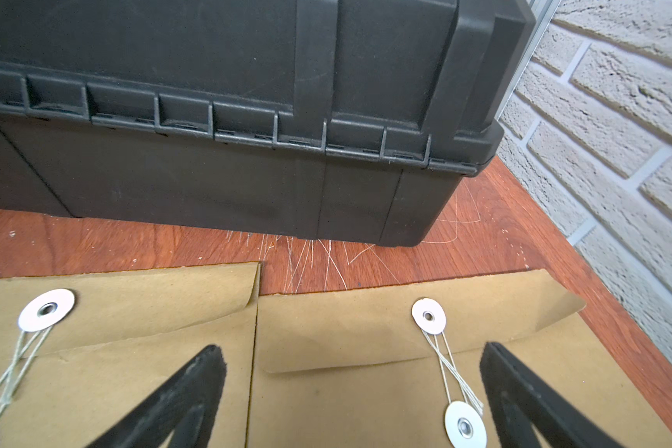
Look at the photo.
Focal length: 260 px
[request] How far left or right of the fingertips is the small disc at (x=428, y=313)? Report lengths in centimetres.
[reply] right 5.3
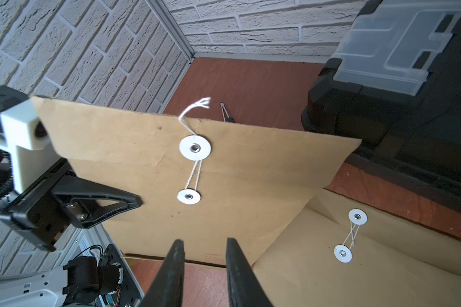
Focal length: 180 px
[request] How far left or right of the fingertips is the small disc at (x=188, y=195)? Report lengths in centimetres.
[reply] left 2.0
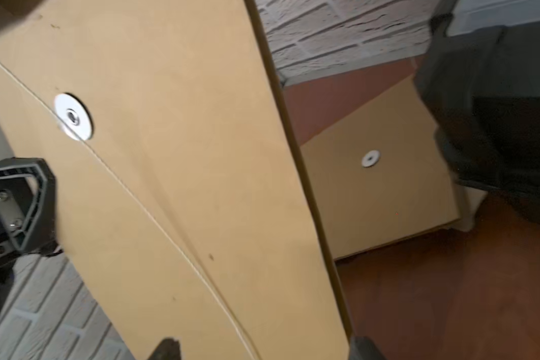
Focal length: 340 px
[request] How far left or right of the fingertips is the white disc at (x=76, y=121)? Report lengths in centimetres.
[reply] left 10.2
